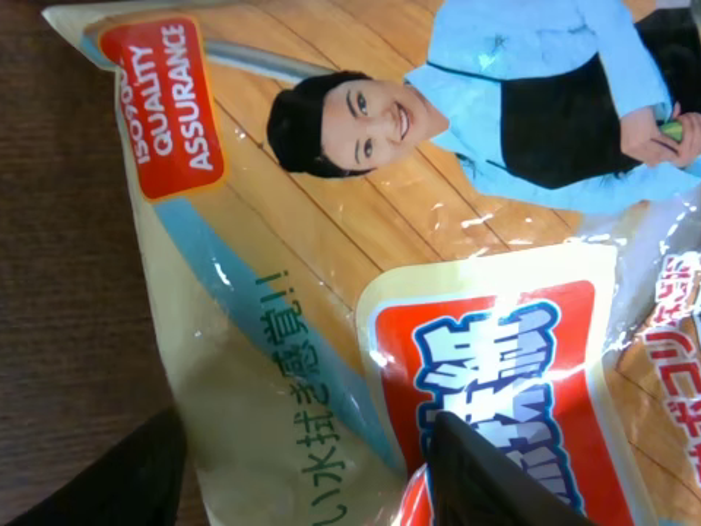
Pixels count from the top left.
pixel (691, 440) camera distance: 9.3 centimetres
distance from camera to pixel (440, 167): 7.7 centimetres
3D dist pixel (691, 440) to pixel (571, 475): 2.4 centimetres
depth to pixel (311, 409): 7.8 centimetres
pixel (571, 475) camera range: 8.9 centimetres
